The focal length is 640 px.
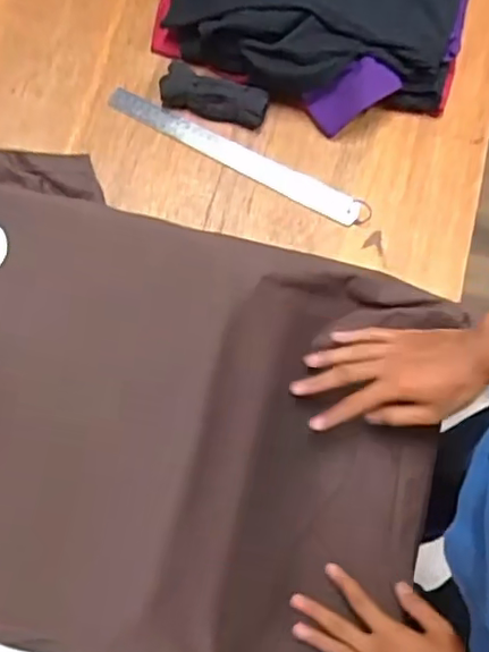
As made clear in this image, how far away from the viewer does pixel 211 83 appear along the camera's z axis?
2.519 ft

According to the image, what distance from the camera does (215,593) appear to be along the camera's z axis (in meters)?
0.58

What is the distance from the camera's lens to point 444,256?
2.457 feet

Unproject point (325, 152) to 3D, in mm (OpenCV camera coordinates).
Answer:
(96, -205, 785)

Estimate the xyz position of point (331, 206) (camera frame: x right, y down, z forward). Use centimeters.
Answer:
(10.2, -13.7, 76.2)

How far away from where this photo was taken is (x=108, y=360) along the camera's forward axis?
23.81 inches

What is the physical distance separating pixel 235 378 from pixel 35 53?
1.628ft

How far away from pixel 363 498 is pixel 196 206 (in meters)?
0.39

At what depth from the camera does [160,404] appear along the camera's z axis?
614 millimetres

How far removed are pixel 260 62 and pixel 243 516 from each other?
1.637 ft

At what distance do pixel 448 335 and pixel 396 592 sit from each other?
10.49 inches

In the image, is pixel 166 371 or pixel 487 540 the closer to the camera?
pixel 487 540

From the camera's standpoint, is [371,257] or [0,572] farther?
[371,257]

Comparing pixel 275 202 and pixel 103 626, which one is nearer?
pixel 103 626

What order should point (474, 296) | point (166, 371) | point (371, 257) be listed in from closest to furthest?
point (166, 371), point (371, 257), point (474, 296)

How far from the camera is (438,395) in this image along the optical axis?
593 millimetres

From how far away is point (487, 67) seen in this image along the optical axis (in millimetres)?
819

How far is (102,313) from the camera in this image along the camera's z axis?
606 mm

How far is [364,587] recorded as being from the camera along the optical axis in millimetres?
617

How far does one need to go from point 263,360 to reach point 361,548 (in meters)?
0.22

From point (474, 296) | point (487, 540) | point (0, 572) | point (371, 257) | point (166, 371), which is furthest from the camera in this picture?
point (474, 296)

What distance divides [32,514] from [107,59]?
55.8 centimetres

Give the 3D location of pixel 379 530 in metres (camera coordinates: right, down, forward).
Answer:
(0.142, 0.215, 0.650)
